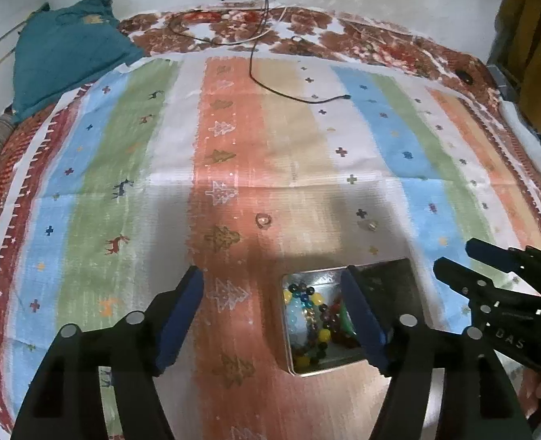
camera depth of the striped cloth at x=138, y=152	33.6 cm
camera depth of the spot at x=461, y=205	36.3 cm
camera depth of the spot at x=182, y=50	52.6 cm
camera depth of the spot at x=155, y=207	29.5 cm
camera depth of the spot at x=272, y=258	28.6 cm
camera depth of the spot at x=333, y=33	63.9 cm
